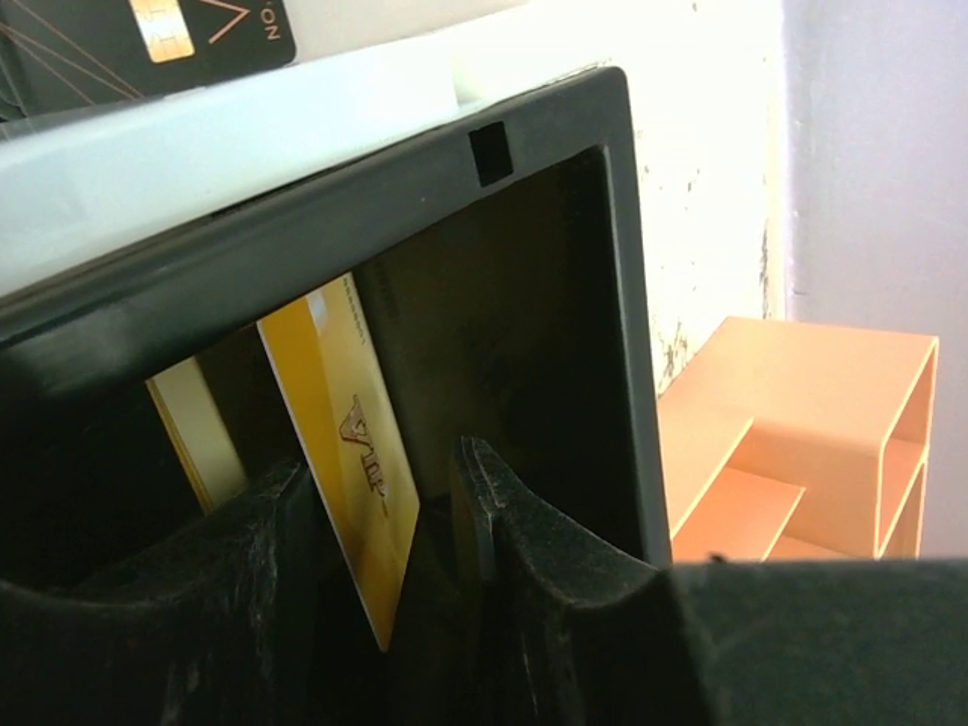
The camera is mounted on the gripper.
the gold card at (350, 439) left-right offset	0.9 cm to the left
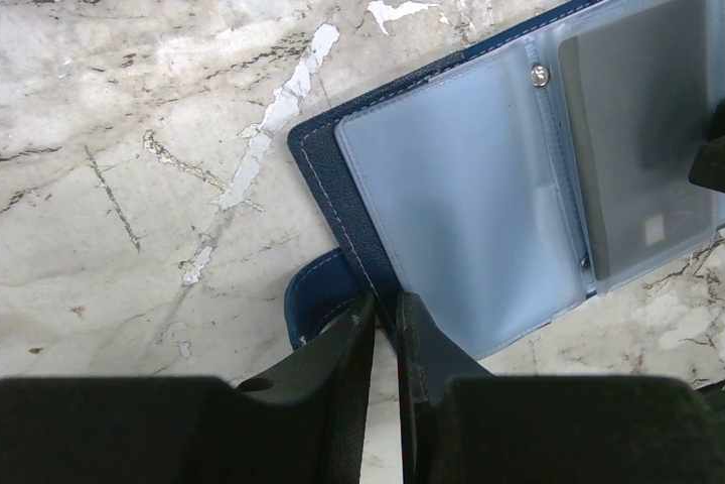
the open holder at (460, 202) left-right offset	2.4 cm to the right
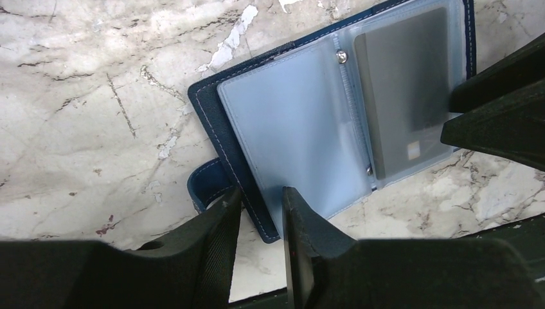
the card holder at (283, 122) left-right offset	1.2 cm to the right
